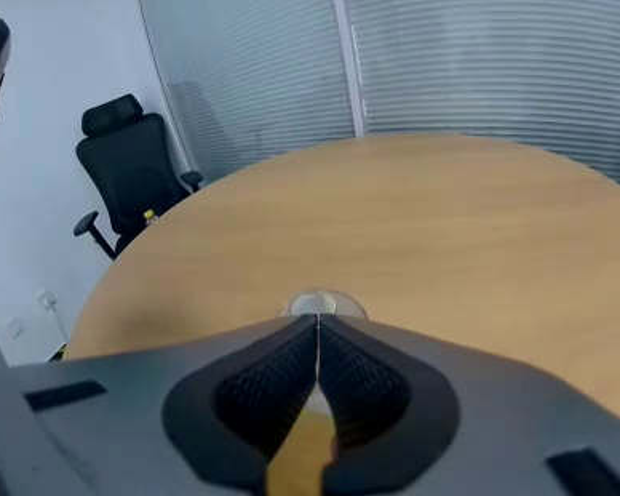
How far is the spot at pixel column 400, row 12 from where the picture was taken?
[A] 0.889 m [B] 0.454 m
[B]
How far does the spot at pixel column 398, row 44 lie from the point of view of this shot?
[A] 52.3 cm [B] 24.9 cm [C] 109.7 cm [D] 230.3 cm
[A]
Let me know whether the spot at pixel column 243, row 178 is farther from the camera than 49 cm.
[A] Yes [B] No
[A]
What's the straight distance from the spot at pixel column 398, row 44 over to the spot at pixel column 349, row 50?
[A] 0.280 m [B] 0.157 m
[B]
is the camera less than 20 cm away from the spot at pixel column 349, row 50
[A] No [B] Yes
[A]
